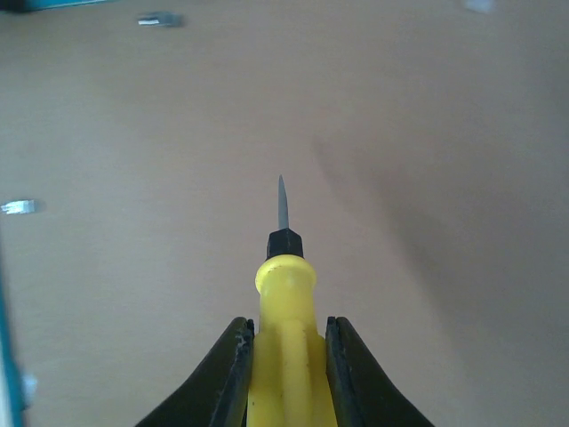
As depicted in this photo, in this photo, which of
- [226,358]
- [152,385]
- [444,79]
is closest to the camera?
[226,358]

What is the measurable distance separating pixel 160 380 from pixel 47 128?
17.4cm

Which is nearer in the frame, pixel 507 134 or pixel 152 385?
pixel 507 134

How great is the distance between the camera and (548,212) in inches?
7.95

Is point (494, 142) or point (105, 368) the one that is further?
point (105, 368)

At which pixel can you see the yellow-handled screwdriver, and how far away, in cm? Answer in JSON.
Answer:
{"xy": [284, 285], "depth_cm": 10.0}

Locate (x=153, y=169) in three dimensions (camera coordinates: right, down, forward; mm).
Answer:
(-80, -26, 211)

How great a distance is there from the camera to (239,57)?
202mm

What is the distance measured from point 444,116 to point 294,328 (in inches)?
6.56

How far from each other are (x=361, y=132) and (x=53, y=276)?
0.702 ft

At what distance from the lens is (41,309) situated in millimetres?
226

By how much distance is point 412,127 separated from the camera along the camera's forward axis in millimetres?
201

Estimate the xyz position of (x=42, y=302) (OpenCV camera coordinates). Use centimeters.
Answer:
(-15.9, 6.0, 22.5)

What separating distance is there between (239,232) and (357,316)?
0.294ft

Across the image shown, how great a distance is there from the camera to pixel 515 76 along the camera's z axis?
197 mm

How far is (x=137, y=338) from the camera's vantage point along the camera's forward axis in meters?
0.223

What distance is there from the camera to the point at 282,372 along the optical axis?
80 mm

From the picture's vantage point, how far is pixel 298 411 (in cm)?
7.3
